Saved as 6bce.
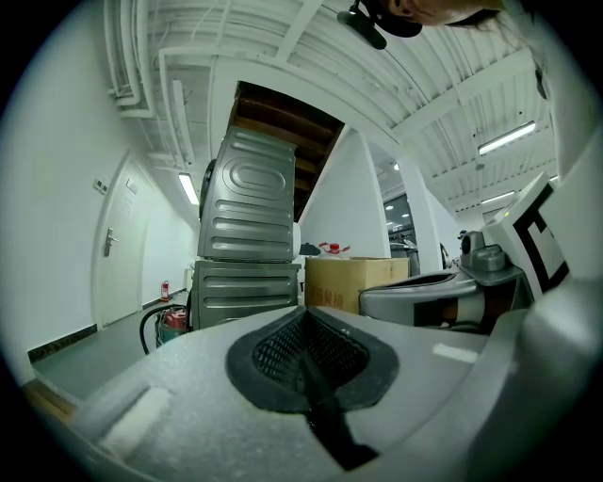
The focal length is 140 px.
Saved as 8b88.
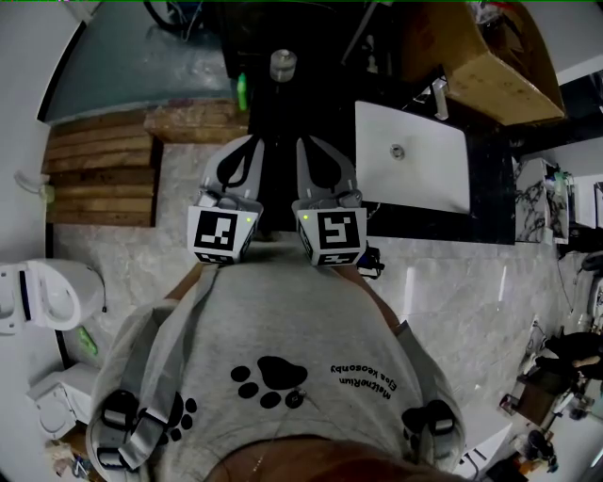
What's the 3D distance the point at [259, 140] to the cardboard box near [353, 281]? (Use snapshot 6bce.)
around 98 cm
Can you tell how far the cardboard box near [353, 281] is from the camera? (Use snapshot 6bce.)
around 65 cm
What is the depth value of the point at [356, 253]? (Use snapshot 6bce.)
around 132 cm
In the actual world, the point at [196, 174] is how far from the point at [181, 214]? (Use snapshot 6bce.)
around 156 cm
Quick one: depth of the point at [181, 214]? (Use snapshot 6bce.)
around 290 cm
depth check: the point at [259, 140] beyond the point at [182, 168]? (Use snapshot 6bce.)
no
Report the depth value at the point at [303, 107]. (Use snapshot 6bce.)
around 123 cm
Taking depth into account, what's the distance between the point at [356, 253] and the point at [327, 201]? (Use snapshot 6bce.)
around 79 cm
